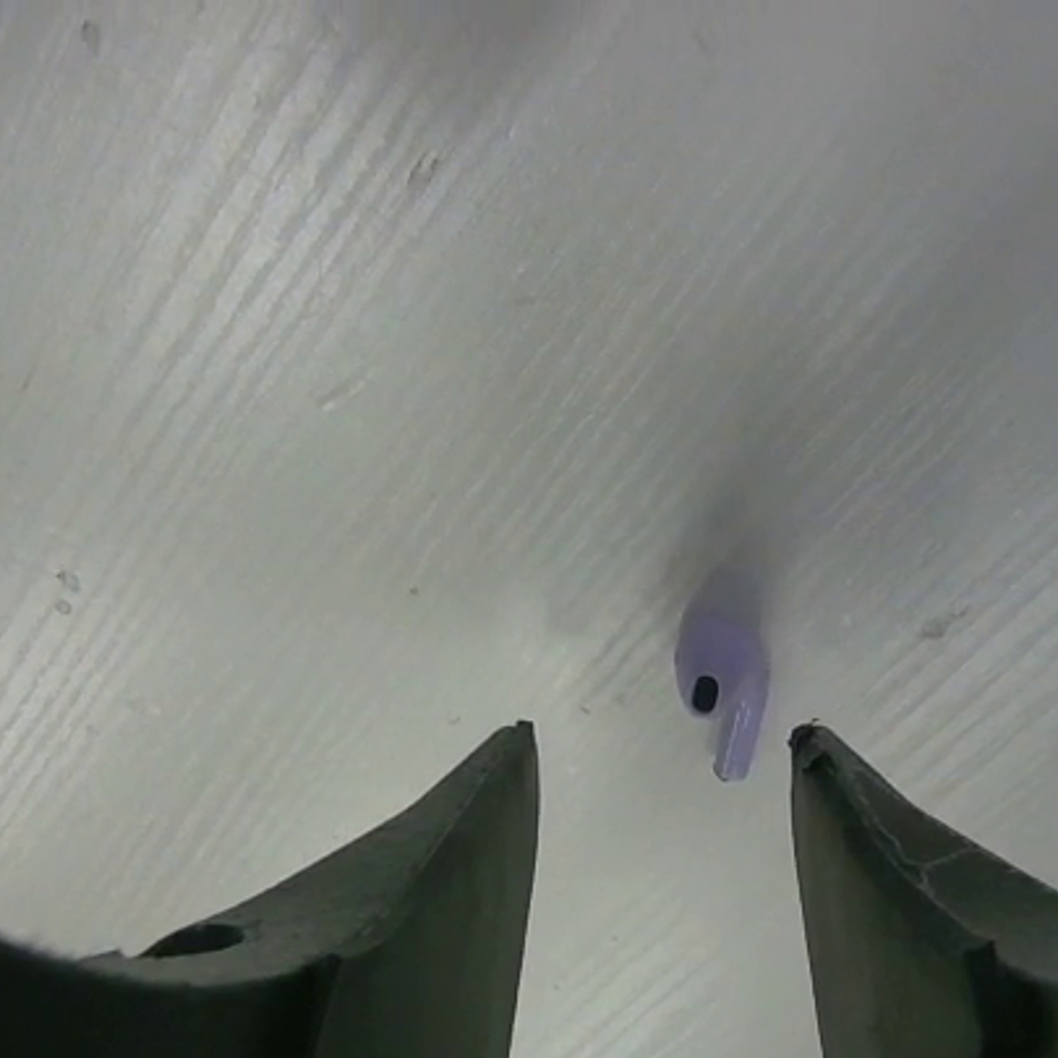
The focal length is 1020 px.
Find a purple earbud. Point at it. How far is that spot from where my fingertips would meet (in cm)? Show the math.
Where the fingertips would meet: pixel (663, 746), depth ≈ 14.9 cm
Purple earbud: pixel (719, 651), depth ≈ 16.5 cm
Ahead = object depth − fingertip depth = 16.5 − 14.9 = 1.6 cm
Right of the fingertips ≈ 0.9 cm
Down from the fingertips ≈ -1.3 cm
Straight-line distance = √(ahead² + right² + down²) = √(1.6² + 0.9² + (-1.3)²) = 2.2 cm
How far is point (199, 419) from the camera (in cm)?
14.9
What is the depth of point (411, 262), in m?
0.14
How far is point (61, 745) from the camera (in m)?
0.18
